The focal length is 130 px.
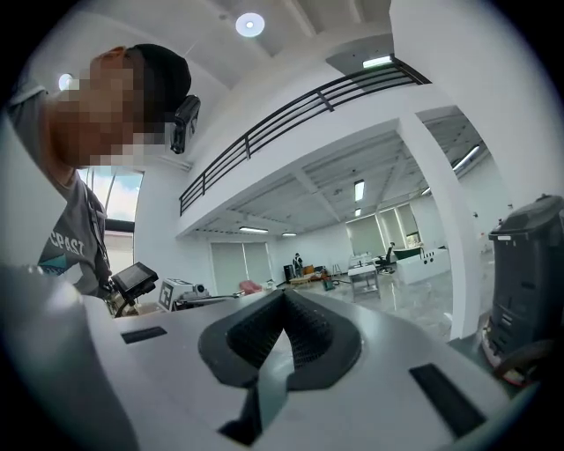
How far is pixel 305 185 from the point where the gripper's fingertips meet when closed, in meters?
2.277

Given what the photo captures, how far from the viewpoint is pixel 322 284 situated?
4978 mm

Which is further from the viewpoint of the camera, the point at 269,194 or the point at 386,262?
the point at 386,262

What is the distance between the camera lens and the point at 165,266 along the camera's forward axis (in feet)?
9.068

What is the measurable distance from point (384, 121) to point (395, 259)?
584.6cm

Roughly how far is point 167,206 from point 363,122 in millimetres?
4746

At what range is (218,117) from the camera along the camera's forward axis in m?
2.976

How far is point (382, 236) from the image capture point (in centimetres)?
515.1

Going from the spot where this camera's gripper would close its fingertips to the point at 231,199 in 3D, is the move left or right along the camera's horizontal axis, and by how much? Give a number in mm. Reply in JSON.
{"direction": "left", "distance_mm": 840}

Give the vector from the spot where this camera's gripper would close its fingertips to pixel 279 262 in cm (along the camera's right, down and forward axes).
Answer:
(-18.4, 196.3, 678.5)

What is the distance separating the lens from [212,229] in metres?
4.074

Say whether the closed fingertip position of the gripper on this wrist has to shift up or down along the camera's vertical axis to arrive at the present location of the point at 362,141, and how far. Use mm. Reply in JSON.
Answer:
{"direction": "up", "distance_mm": 1268}

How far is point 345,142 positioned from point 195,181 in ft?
11.344

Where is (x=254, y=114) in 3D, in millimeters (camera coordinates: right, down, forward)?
(-630, -2379, 2367)

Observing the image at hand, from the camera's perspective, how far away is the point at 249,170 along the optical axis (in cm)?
186.2

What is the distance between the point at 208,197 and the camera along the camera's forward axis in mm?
2403

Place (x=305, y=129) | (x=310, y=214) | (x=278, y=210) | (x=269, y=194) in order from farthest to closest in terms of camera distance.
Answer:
(x=310, y=214) > (x=278, y=210) > (x=269, y=194) > (x=305, y=129)

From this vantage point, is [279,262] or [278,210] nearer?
[278,210]

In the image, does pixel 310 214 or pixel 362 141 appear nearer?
pixel 362 141

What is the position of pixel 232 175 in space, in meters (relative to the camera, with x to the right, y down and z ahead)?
(-0.852, -0.805, 2.068)

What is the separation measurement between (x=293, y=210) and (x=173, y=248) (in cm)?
358.2

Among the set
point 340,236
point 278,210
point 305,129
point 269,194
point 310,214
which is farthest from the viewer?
point 340,236

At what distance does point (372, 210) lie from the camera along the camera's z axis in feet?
17.735

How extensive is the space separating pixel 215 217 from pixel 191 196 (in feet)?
2.971

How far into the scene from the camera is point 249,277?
5.326m

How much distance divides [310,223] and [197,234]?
416.5cm

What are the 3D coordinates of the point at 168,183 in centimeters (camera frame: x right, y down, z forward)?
(-353.0, -124.5, 326.9)
